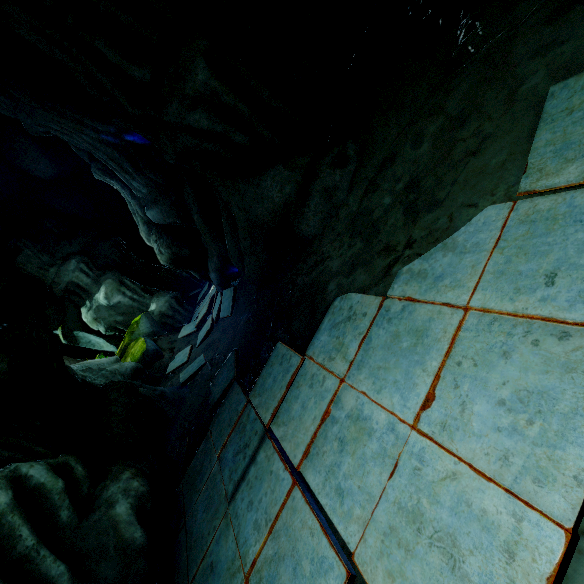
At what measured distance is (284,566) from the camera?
2240 mm

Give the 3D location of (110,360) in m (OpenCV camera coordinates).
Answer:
(-4.99, 1.87, 8.64)

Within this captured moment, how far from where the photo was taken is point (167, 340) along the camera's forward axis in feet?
34.1

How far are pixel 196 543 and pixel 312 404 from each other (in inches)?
82.5

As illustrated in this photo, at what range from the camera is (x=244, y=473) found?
3227 millimetres

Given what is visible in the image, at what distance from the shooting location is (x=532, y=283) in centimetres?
176

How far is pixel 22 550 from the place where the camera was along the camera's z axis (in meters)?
2.35

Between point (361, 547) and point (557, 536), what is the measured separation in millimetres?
996

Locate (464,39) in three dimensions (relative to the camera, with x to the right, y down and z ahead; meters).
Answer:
(1.70, -2.50, 3.15)

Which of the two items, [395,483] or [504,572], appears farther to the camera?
[395,483]

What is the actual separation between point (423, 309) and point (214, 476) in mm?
3150

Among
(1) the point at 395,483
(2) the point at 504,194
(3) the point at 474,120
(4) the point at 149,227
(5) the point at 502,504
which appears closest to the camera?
(5) the point at 502,504

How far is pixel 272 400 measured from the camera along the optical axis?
341cm

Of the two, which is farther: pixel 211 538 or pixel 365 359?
pixel 211 538

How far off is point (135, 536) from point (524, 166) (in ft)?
13.6

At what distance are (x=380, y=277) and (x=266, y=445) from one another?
76.7 inches

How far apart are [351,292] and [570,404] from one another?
199cm

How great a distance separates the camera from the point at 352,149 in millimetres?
4179

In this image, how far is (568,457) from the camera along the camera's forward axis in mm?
1328

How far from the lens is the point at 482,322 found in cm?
193

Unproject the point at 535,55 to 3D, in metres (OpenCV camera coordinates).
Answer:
(1.84, -1.79, 2.44)

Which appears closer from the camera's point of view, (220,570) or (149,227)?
(220,570)

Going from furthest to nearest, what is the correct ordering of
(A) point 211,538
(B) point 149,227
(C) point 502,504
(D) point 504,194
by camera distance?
(B) point 149,227 > (A) point 211,538 > (D) point 504,194 > (C) point 502,504
